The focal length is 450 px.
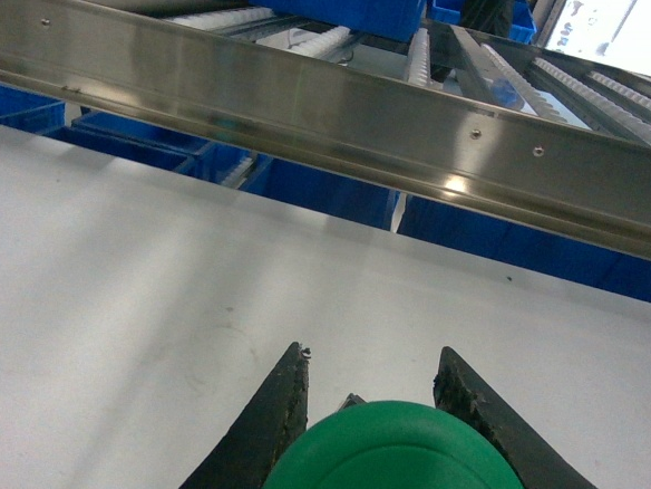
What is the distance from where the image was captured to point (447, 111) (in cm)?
38.7

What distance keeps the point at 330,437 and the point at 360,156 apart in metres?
0.379

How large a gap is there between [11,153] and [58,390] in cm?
33.3

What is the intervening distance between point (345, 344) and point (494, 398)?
0.318 m

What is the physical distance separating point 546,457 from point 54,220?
1.602 ft

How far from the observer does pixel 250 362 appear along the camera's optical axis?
1.181 feet

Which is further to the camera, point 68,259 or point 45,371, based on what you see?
point 68,259

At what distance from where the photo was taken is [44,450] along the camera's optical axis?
0.938 feet

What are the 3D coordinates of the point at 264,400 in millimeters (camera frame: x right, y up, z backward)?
(-10, -27, -76)

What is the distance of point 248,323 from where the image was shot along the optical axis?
389mm

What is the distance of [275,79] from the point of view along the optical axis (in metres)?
0.403

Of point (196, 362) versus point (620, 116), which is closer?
point (196, 362)

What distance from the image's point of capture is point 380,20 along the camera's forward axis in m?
0.842

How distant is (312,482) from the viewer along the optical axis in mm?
59

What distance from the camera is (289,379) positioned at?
0.267 feet

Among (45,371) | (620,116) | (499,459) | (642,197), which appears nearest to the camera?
(499,459)

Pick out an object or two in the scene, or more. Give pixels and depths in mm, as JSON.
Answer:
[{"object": "green button", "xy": [392, 466], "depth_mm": 61}]

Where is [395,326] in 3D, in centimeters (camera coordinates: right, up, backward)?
(6.5, -7.6, -41.5)
